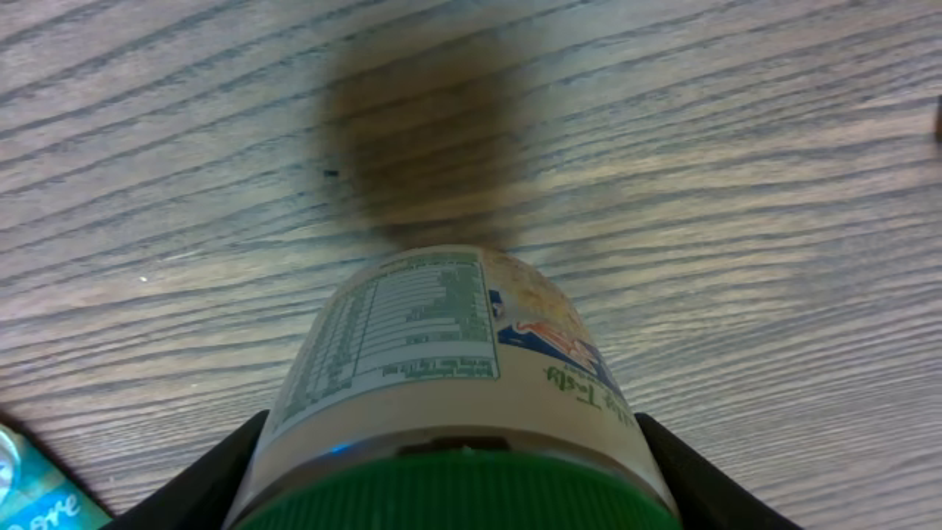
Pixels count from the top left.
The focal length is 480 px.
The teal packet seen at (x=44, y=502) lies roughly 17.8 centimeters from the fingertips.
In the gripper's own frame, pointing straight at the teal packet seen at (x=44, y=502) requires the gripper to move down.
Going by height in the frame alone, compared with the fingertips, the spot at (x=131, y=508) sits lower.
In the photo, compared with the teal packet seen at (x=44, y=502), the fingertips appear higher.
